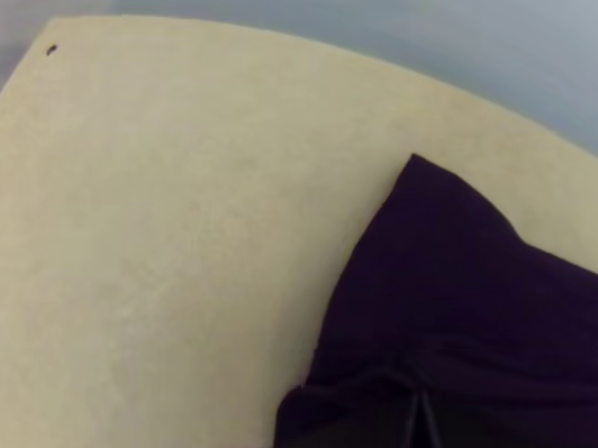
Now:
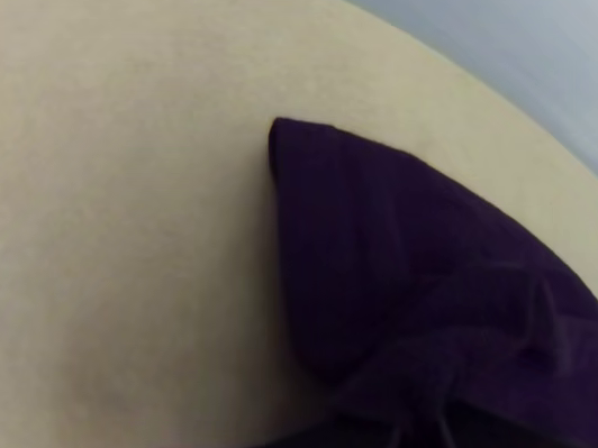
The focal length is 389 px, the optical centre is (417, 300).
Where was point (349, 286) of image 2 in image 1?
[456, 362]
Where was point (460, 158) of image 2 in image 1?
[567, 233]
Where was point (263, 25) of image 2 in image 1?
[370, 115]
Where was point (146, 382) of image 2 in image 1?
[267, 434]
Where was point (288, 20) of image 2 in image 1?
[393, 108]
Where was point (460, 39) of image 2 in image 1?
[564, 103]
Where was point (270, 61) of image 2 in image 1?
[380, 150]
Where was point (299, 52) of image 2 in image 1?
[406, 140]
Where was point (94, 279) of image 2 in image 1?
[226, 344]
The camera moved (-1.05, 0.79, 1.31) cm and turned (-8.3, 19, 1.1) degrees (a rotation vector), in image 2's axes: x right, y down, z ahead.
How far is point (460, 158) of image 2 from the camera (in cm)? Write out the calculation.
In image 1: (567, 233)
Lens distortion: too large to triangulate
Estimated depth ~ 20.4 cm
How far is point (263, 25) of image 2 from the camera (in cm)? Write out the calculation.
In image 1: (370, 115)
Lens distortion: too large to triangulate
Estimated depth ~ 12.8 cm
